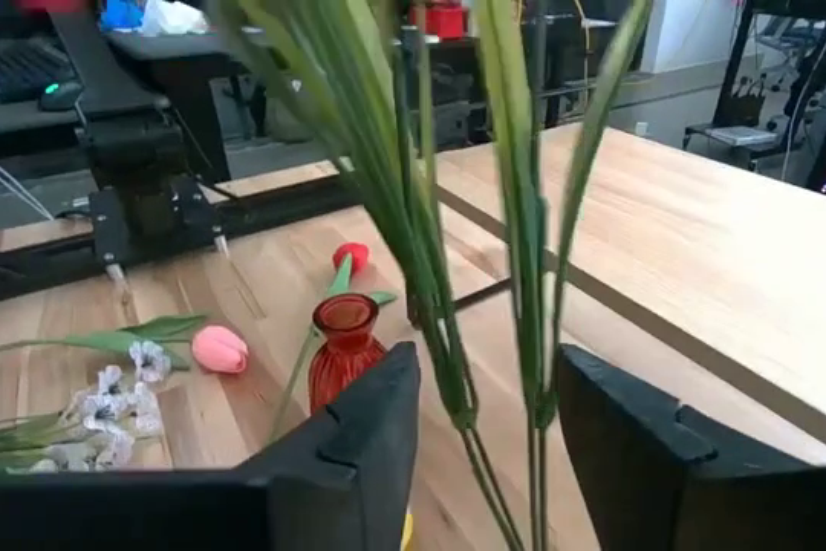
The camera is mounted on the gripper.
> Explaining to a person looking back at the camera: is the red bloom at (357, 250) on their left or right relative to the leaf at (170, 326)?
left
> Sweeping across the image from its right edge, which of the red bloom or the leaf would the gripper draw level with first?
the red bloom
